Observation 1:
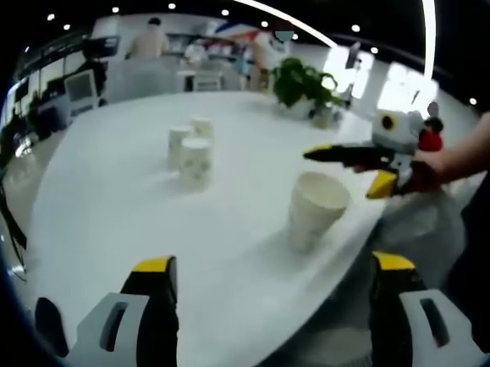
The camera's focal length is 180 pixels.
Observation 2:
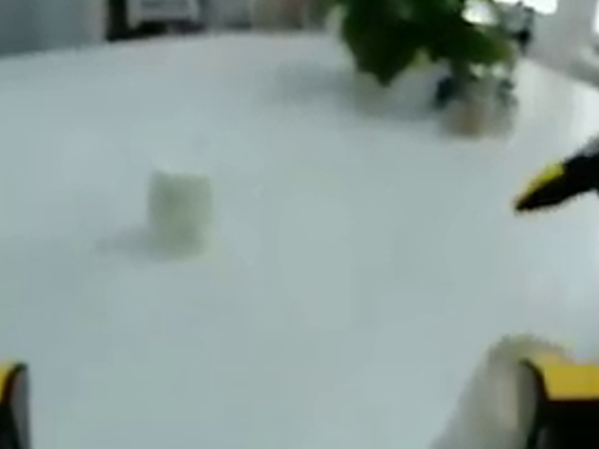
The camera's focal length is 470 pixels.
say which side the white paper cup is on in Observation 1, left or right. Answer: right
